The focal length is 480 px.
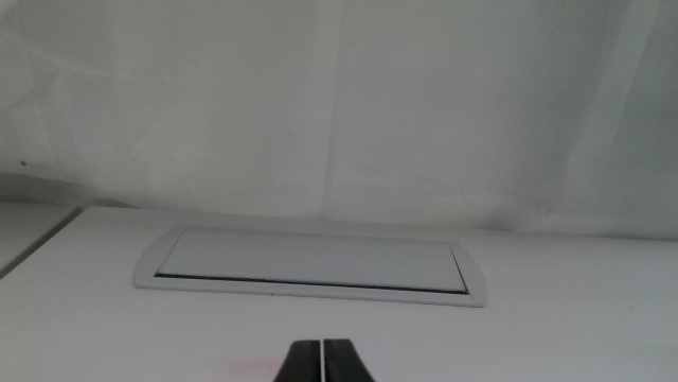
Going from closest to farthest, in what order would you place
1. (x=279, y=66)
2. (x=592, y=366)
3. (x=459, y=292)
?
1. (x=592, y=366)
2. (x=459, y=292)
3. (x=279, y=66)

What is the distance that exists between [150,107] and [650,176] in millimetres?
578

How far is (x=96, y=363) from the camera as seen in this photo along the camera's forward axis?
1.120 ft

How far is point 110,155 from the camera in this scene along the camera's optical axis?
22.08 inches

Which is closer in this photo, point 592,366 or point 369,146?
point 592,366

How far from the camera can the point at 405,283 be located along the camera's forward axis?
45.8cm

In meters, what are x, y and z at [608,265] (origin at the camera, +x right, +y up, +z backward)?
(0.287, -0.078, -0.523)

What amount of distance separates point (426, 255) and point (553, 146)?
0.19 meters

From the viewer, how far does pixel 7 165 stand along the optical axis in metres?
0.57

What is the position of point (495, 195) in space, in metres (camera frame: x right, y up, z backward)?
(0.180, -0.003, -0.571)

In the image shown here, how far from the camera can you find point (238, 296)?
42.3 cm

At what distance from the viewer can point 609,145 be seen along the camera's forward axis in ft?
1.79

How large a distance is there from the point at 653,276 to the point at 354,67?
38.4 centimetres

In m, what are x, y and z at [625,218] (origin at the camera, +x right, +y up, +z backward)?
(0.339, -0.029, -0.580)

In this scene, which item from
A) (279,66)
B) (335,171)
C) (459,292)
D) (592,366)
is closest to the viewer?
(592,366)

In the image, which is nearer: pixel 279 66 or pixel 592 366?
pixel 592 366

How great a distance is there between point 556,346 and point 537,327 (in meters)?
0.02

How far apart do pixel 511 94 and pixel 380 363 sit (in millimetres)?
317

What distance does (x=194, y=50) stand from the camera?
1.640 ft

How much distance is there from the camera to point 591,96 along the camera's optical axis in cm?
51.5

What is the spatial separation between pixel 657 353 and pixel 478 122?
272 mm

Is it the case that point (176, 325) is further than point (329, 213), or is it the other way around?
point (329, 213)

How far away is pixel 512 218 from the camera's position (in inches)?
23.06
